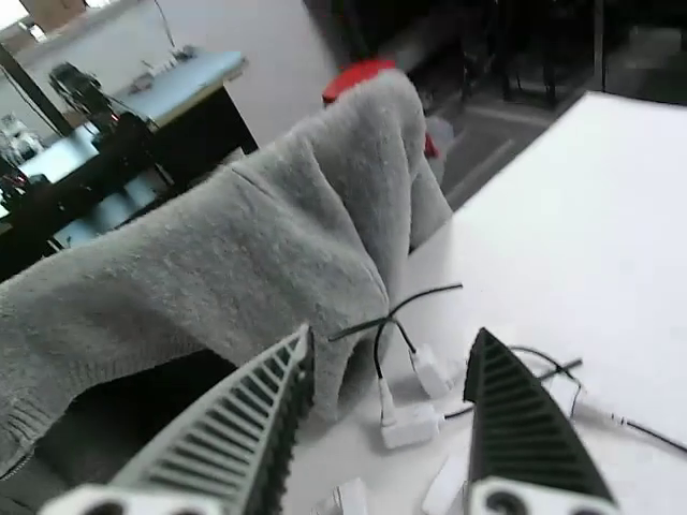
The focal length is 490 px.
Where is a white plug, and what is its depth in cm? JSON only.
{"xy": [437, 378], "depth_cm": 44.3}
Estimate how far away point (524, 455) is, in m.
0.088
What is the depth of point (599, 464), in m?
0.364
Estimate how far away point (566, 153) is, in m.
0.603
